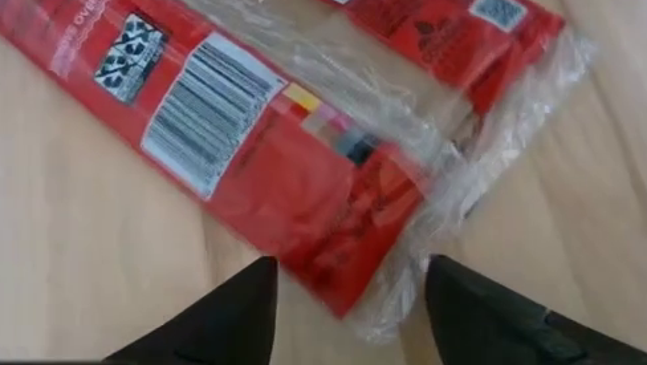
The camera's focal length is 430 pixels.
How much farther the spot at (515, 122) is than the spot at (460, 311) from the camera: 3 centimeters.
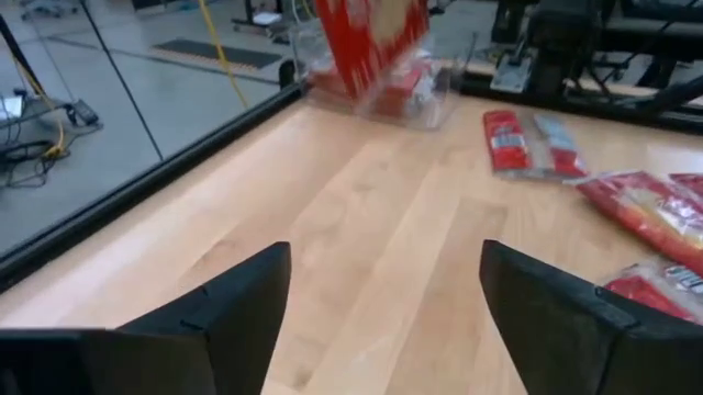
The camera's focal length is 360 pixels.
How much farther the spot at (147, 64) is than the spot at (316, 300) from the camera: 315 centimeters.
